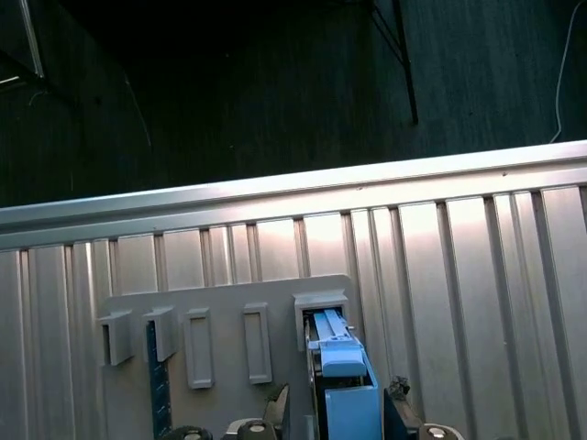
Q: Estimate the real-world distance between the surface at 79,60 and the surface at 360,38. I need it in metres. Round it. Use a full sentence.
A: Going straight from the surface at 79,60 to the surface at 360,38 covers 0.89 m.
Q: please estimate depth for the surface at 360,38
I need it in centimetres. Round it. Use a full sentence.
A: The surface at 360,38 has a depth from the camera of 112 cm.
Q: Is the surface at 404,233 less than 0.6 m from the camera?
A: yes
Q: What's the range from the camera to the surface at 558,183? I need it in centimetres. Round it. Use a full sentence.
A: From the lens, the surface at 558,183 is about 30 cm away.
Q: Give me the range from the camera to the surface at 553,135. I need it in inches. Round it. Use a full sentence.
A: The surface at 553,135 is at a depth of 45 in.
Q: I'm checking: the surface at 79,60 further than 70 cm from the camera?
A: yes
